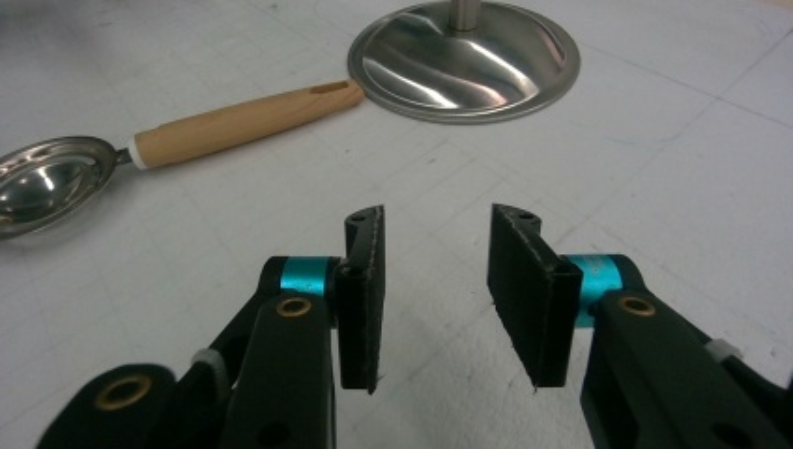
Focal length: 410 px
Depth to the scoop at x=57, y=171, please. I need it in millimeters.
That's 205 mm.
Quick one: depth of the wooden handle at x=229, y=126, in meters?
The wooden handle at x=229, y=126 sits about 0.207 m away.
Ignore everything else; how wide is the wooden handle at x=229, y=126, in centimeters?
About 2.0 cm across.
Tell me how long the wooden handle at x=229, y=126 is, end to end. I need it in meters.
Looks like 0.121 m.
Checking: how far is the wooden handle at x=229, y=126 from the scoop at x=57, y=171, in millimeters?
The distance is about 90 mm.
